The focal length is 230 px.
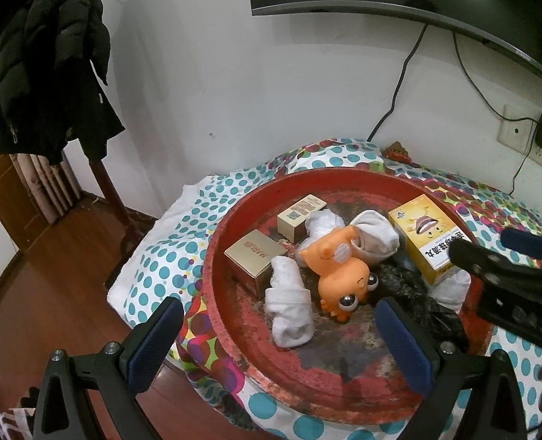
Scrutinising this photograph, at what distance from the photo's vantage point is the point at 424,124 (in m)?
0.364

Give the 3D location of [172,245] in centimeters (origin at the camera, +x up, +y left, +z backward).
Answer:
(-5.0, 20.4, -44.0)

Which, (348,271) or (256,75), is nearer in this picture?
(348,271)

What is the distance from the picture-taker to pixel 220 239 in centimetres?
23.9

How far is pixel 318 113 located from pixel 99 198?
1.983 m

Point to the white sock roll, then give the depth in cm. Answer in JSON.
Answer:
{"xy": [289, 311], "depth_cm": 16.5}

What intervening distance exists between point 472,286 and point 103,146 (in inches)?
34.57

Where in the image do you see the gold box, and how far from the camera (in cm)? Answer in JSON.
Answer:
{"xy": [252, 257], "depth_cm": 20.6}

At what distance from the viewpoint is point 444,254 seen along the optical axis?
15.3 centimetres

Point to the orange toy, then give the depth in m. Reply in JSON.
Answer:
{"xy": [340, 278], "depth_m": 0.180}

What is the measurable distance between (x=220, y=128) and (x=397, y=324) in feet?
2.137

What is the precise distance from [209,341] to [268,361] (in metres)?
0.059

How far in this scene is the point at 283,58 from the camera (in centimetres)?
41.3

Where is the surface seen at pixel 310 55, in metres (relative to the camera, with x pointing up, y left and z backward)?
(0.350, -0.078, -0.385)

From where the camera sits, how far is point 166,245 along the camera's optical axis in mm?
444

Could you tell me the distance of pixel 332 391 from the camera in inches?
5.66

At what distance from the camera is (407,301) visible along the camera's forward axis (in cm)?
16.7

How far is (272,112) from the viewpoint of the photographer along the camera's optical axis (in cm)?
51.7

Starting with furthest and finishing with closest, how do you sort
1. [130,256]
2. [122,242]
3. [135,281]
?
[122,242] > [130,256] > [135,281]

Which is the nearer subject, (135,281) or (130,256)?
(135,281)
